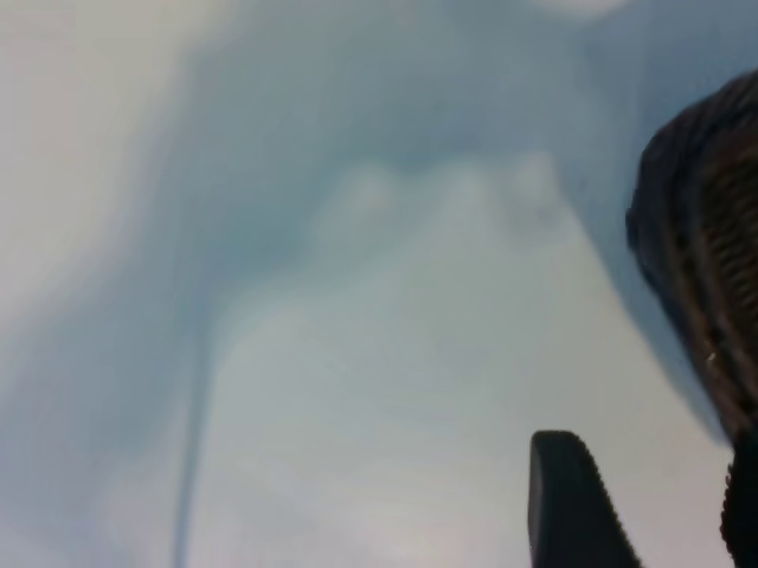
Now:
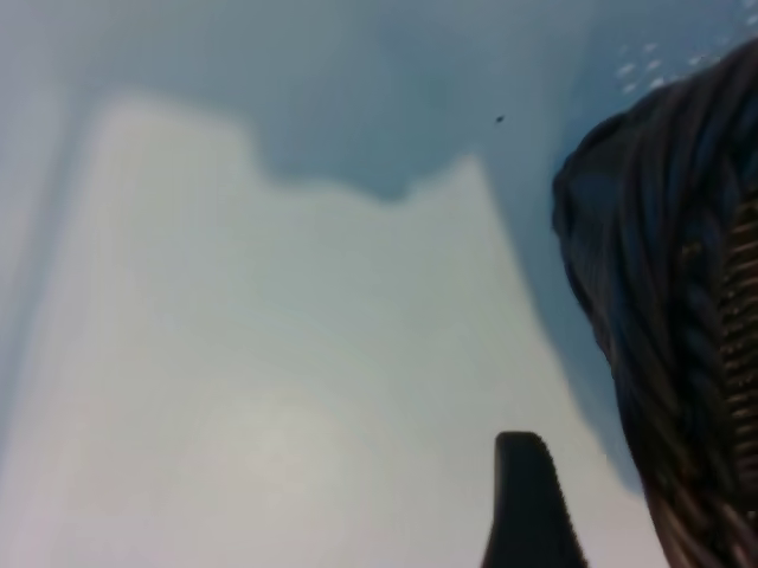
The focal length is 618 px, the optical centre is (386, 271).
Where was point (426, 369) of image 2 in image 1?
[535, 374]
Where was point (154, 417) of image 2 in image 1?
[341, 415]
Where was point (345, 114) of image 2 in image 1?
[464, 196]
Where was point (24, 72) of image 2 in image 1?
[266, 189]
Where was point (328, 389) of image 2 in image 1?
[463, 392]
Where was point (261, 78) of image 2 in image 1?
[409, 179]
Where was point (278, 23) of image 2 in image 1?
[419, 145]
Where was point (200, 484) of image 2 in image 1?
[373, 468]
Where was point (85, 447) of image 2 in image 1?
[294, 439]
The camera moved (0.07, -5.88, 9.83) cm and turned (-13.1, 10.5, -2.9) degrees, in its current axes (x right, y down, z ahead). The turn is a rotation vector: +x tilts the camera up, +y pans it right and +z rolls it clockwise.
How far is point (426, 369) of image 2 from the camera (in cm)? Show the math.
Match in image 1: (535, 374)
Lens distortion: small
Corrected for the turn = (535, 374) rotated by (13.1, -10.5, 2.9) degrees = (416, 235)
Parallax in y = 235 − 369 = -134 px
Pixels from centre = 235 − 271 = -36 px
Depth = (focal length × move down − pixels from centre × move ahead) / parallax = (618 × (-5.88) − (-36) × 9.83) / (-134) = (-3633.84 − (-353.88)) / (-134) = -3279.96 / (-134) = 24.5 cm
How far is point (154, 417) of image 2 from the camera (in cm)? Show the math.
Match in image 1: (341, 415)
Lens distortion: small
Corrected for the turn = (341, 415) rotated by (13.1, -10.5, 2.9) degrees = (223, 268)
Parallax in y = 268 − 417 = -149 px
Pixels from centre = 268 − 271 = -3 px
Depth = (focal length × move down − pixels from centre × move ahead) / parallax = (618 × (-5.88) − (-3) × 9.83) / (-149) = (-3633.84 − (-29.49)) / (-149) = -3604.35 / (-149) = 24.2 cm
